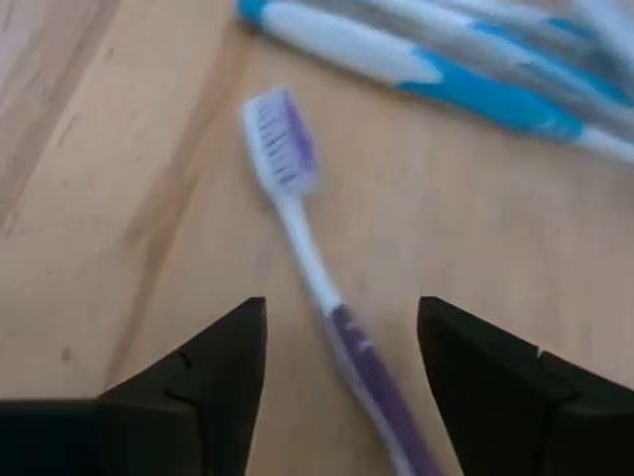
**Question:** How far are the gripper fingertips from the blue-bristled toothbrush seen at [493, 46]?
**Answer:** 10.1 centimeters

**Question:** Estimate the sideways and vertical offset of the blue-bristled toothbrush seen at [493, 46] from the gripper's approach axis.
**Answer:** right: 5.2 centimeters, then up: 6.6 centimeters

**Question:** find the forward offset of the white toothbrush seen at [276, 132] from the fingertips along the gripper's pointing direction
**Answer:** 3.3 centimeters

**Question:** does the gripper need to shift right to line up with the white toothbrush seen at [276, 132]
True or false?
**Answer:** false

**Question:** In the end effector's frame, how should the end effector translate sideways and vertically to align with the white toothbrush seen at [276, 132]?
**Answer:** left: 1.8 centimeters, then up: 4.1 centimeters

